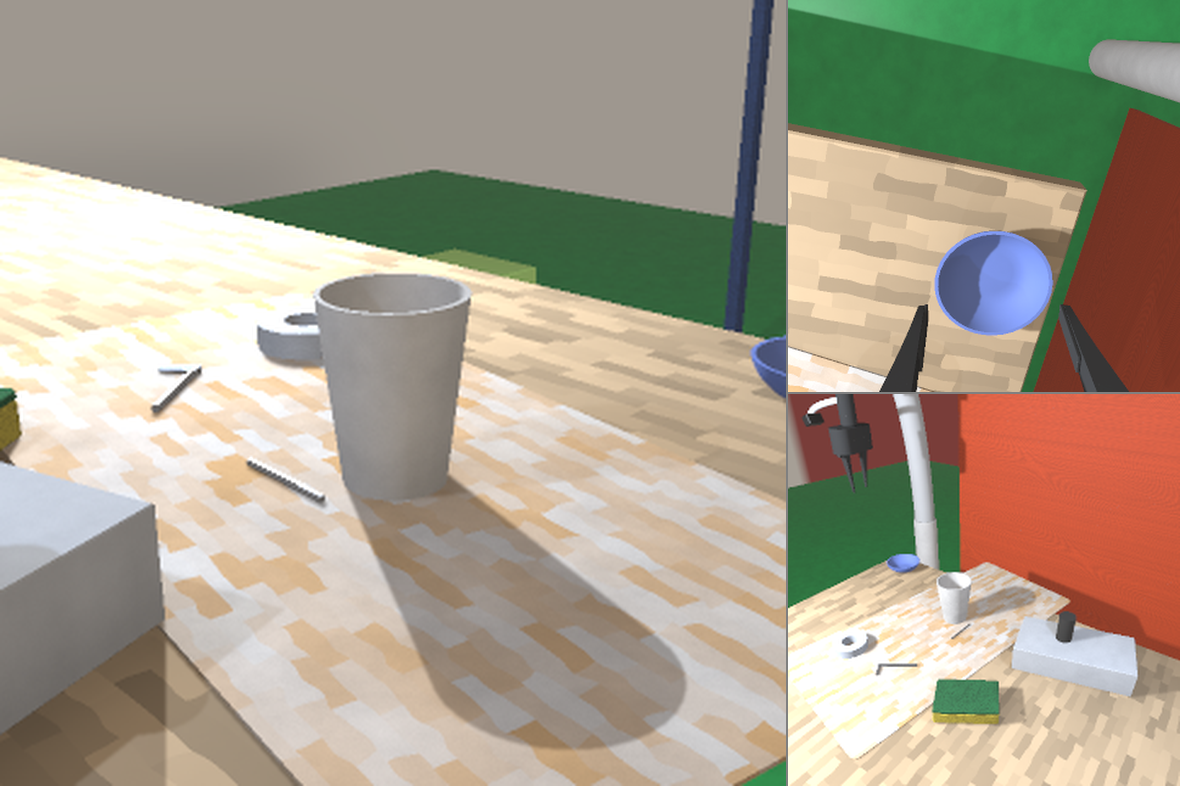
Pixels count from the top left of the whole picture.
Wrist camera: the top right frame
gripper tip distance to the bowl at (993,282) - 25.8 cm
